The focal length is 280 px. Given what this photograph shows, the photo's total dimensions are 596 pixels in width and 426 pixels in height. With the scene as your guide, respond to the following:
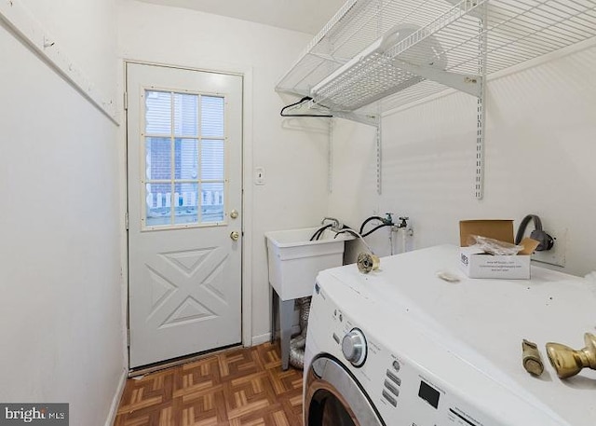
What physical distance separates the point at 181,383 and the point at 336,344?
159 cm

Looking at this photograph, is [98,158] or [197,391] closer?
[98,158]

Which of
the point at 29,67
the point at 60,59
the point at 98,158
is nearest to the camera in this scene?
the point at 29,67

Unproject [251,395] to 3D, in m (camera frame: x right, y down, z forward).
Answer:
(-0.28, 1.11, 1.67)

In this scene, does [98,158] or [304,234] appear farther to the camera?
[304,234]

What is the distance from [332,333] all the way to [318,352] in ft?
0.35

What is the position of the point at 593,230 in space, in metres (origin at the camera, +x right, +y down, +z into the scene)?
(0.94, 0.06, 0.88)

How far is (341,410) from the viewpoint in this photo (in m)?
0.71

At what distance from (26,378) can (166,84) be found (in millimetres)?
1746

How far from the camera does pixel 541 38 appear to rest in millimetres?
933

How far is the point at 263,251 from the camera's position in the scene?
2.18 m

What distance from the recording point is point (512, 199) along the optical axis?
1.08 meters

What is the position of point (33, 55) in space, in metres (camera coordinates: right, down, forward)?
(-0.71, -0.42, 0.74)

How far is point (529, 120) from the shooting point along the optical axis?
1.02m

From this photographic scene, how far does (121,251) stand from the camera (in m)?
1.81

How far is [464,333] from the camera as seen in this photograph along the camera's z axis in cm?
55

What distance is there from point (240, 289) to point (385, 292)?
161cm

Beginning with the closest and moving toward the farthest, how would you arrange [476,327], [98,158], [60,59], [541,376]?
[541,376] → [476,327] → [60,59] → [98,158]

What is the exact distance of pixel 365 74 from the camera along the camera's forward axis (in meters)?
1.17

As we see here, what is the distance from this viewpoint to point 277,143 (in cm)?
218

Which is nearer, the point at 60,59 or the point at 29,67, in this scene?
the point at 29,67

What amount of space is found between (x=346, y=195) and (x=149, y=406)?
6.08 ft

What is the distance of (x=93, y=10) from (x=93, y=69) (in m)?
0.26
